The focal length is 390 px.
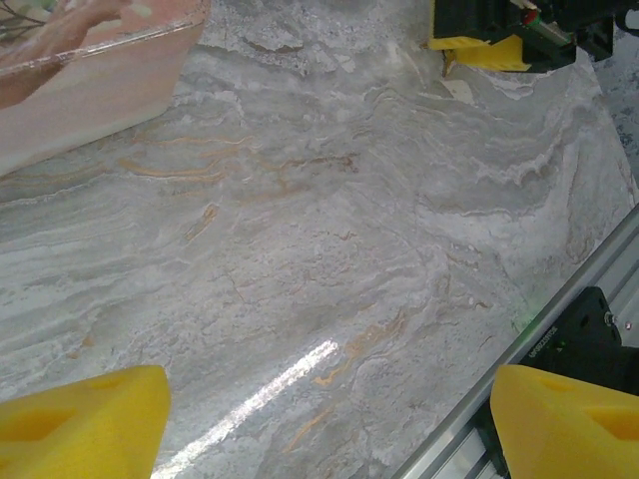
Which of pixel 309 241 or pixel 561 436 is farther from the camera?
pixel 309 241

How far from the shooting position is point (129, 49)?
0.125m

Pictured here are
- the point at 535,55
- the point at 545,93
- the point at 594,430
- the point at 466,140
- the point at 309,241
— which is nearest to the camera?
the point at 594,430

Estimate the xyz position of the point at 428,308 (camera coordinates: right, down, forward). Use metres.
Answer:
(0.074, 0.049, 0.278)

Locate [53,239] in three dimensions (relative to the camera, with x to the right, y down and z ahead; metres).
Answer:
(-0.123, -0.001, 0.176)

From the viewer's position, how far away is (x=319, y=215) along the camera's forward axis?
24.3cm

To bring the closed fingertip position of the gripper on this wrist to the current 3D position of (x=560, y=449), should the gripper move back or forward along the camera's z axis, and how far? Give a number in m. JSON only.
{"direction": "back", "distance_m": 0.026}

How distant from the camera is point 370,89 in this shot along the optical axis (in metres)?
0.275

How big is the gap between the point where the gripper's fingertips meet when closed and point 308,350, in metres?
0.140

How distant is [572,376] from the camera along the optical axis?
0.295m

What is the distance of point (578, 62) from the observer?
41.9cm

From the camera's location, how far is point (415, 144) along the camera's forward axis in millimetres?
290

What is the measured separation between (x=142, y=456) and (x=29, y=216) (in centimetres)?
14.1

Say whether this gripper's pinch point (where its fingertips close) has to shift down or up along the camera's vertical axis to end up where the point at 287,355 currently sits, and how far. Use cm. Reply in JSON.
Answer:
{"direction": "down", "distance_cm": 3.1}

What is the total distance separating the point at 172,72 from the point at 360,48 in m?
0.158

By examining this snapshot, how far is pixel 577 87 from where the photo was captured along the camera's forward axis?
412 millimetres

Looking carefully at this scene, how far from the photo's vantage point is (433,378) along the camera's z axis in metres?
0.273

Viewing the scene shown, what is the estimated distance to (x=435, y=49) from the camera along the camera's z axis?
288 millimetres

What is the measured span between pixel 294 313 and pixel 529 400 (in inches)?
6.41

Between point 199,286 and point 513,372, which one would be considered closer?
point 513,372

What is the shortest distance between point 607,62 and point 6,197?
0.595 meters

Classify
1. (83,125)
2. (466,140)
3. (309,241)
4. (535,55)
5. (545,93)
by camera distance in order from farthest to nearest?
(545,93) > (466,140) > (535,55) > (309,241) > (83,125)

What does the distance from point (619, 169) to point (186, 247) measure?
1.558 ft

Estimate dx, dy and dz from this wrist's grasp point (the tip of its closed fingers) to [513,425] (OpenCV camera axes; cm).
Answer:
(3.9, 0.5, -1.0)

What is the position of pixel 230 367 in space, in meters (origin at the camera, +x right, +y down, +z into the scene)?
(-0.050, 0.068, 0.207)

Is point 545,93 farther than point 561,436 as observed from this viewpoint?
Yes

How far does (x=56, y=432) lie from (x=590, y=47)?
322 millimetres
